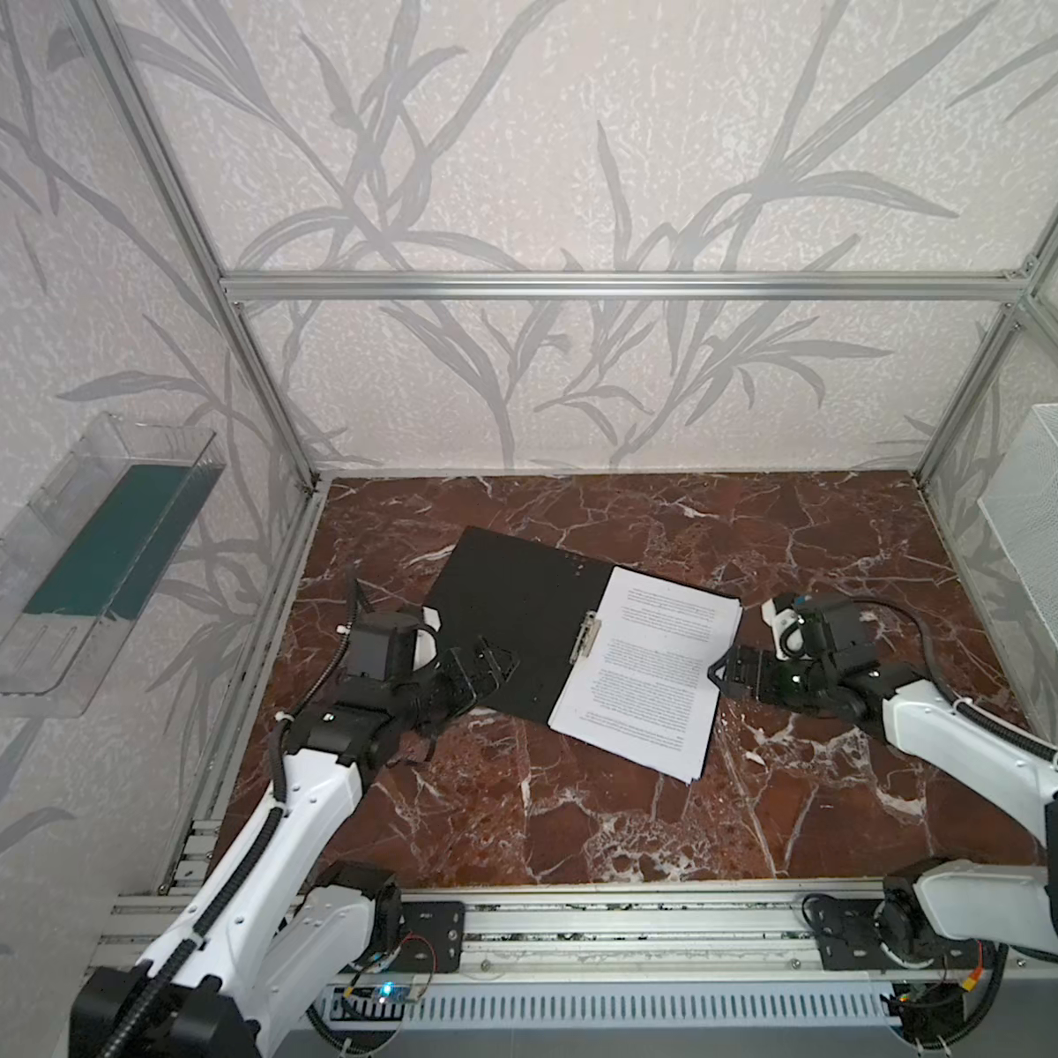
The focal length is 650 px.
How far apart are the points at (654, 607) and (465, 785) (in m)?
0.390
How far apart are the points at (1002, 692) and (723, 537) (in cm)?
47.8
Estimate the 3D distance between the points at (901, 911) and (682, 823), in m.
0.266
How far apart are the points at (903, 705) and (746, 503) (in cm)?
62.5
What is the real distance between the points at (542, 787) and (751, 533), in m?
0.564
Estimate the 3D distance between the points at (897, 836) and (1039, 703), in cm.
35.5
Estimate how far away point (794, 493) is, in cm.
121.6
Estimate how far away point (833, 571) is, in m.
1.098
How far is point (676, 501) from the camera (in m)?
1.200
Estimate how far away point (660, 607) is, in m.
1.044
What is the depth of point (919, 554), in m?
1.131
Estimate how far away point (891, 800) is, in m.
0.859
